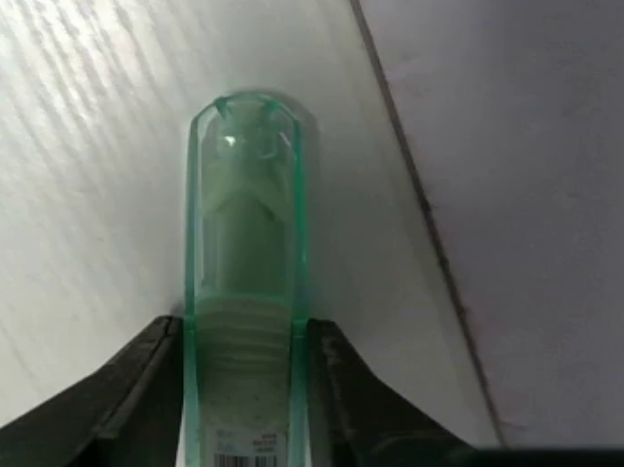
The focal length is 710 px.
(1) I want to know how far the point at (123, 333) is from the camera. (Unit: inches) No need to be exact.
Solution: 6in
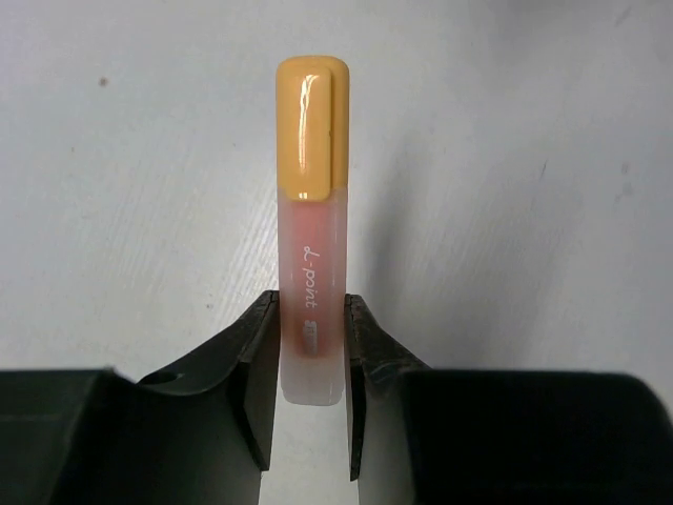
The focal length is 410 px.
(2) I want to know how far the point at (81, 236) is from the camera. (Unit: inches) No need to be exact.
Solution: 12in
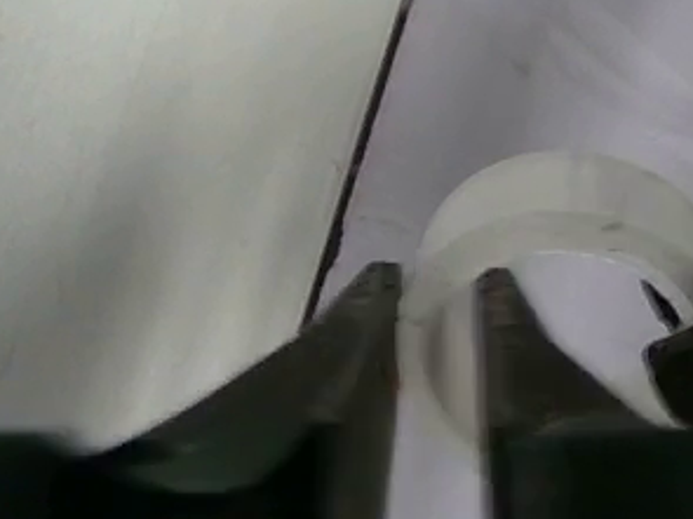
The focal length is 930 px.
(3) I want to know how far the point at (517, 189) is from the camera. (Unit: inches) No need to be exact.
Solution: 5in
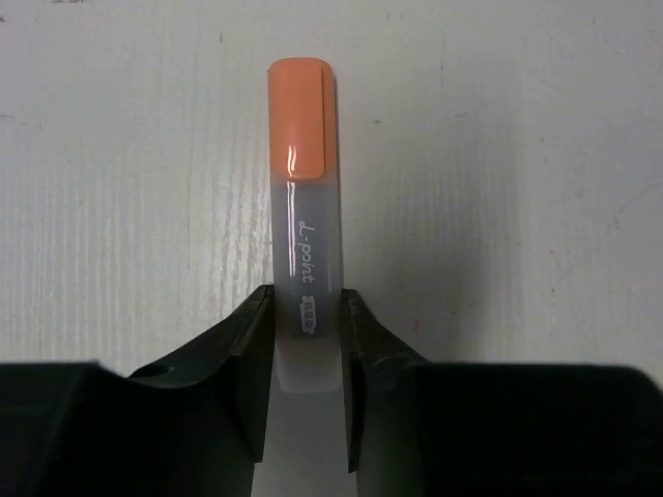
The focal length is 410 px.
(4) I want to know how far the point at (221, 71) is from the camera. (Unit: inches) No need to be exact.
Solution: 6in
